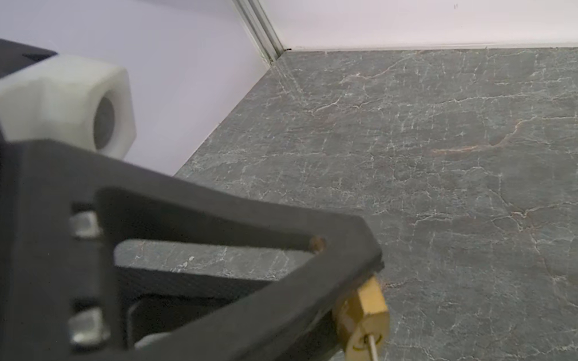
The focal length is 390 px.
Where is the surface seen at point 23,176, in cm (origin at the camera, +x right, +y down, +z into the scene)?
(-4.8, 0.0, 8.8)

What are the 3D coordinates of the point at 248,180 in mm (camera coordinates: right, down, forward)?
(-49, 1, 567)

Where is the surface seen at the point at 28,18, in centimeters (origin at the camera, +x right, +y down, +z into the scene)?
(-30.6, -18.6, 58.0)

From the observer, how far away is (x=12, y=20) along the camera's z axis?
0.571 metres

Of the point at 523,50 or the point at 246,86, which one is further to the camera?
the point at 246,86

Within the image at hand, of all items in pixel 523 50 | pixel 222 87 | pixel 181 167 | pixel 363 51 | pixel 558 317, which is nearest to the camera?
pixel 558 317

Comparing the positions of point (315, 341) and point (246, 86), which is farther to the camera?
point (246, 86)

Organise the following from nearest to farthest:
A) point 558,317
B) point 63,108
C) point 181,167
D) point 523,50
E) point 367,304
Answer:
point 367,304 < point 63,108 < point 558,317 < point 523,50 < point 181,167

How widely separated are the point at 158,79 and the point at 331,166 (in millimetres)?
346

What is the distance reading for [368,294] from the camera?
0.314 feet

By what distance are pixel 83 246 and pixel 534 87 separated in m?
0.477

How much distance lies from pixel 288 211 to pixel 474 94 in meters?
0.435

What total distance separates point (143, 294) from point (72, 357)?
50 millimetres

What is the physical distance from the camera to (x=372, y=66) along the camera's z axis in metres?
0.605

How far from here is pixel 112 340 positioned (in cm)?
7.2

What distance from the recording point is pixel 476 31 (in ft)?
1.711

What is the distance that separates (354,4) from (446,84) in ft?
0.763

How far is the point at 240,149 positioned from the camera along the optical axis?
0.631 metres

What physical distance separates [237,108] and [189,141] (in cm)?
9.6

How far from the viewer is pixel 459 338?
0.283 metres

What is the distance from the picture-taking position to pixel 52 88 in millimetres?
141

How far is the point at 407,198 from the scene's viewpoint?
1.317ft
